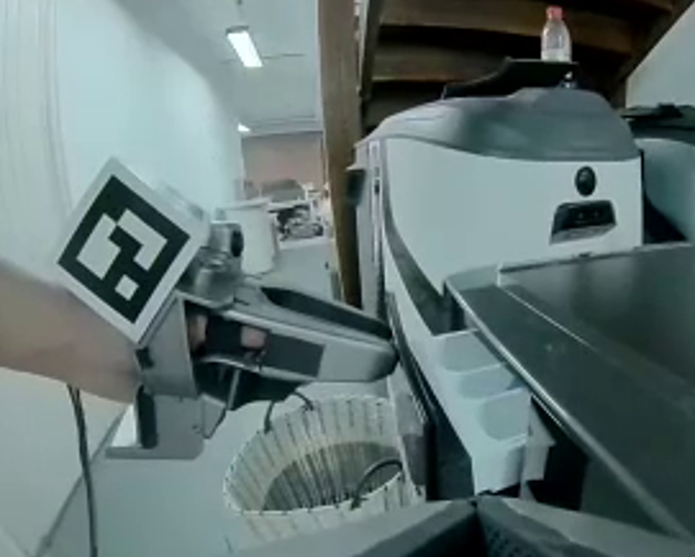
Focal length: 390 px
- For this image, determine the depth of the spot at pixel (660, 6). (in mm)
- 1012 mm.
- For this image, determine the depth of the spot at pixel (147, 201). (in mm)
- 191 mm.
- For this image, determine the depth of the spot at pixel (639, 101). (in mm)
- 1339 mm.
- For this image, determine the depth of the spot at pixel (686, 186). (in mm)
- 759 mm.
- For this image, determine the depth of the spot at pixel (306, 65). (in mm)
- 4376 mm.
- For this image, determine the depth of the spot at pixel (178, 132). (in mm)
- 3553 mm.
